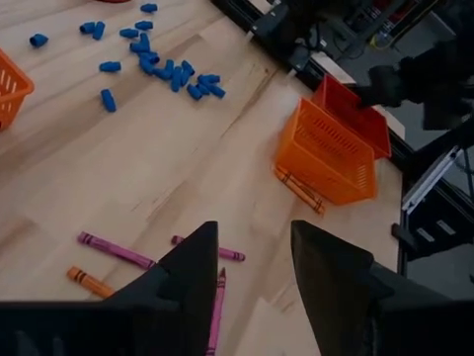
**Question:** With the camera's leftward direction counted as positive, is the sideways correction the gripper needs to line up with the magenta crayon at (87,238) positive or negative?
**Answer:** positive

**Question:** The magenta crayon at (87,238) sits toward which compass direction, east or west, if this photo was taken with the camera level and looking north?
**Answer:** west

